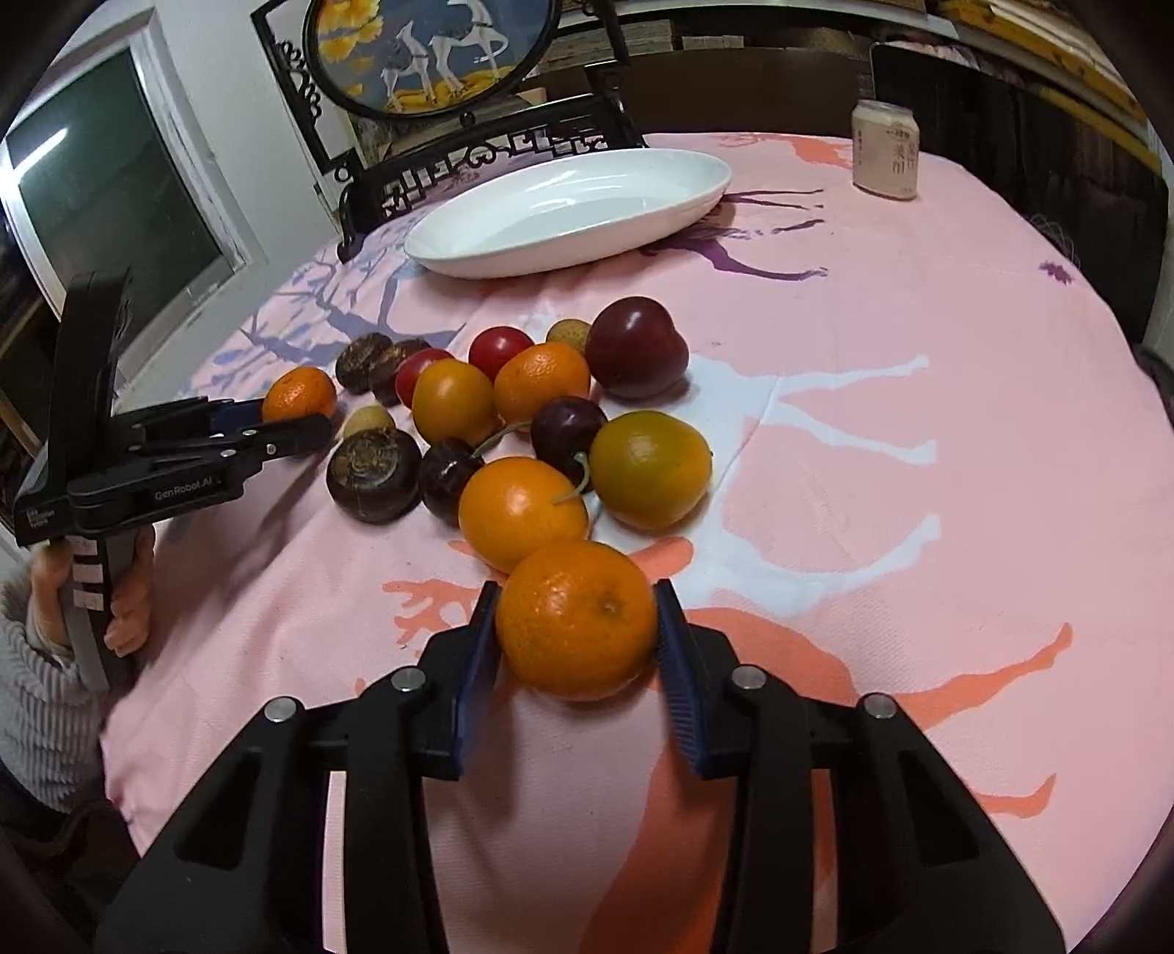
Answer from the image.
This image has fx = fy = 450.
How far is the pink cloth at pixel column 939, row 514 from the white plate at pixel column 572, row 210? (in m) ~0.346 m.
Would you mind estimating how wide the tangerine at pixel column 577, row 607 is? (in m) ~0.038 m.
Could you estimate how far the tangerine at pixel column 577, row 607 is from the camera? (in m) ~0.096 m.
Compare the depth of the pink cloth and the white plate. Which is farther? The white plate.
